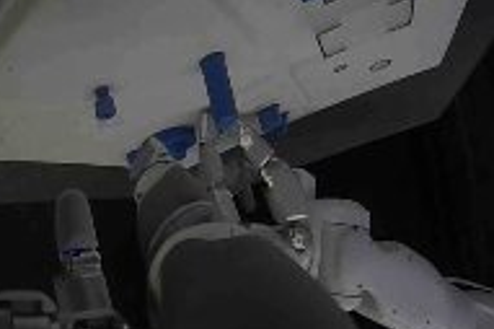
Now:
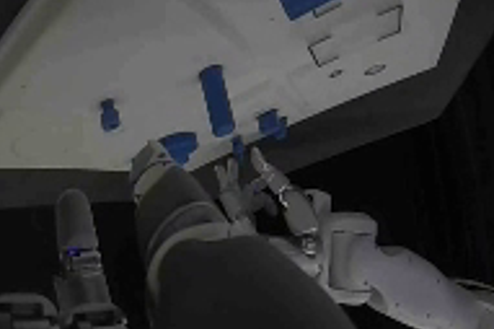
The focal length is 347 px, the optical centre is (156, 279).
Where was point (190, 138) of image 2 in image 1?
[188, 132]
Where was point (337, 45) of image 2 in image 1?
[346, 35]
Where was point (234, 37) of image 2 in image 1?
[238, 22]
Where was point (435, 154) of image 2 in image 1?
[432, 155]
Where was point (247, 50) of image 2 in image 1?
[251, 37]
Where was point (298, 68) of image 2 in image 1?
[303, 60]
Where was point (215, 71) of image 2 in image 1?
[218, 58]
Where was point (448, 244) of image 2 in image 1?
[444, 246]
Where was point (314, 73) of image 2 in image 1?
[319, 66]
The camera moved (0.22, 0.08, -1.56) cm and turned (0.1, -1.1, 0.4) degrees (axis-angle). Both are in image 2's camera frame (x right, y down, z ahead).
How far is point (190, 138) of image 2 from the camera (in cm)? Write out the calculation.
Match in image 1: (188, 132)
Lens distortion: too large to triangulate
Estimated depth ≈ 36.0 cm
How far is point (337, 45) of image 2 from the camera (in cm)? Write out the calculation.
Match in image 1: (346, 35)
Lens distortion: too large to triangulate
Estimated depth ≈ 20.2 cm
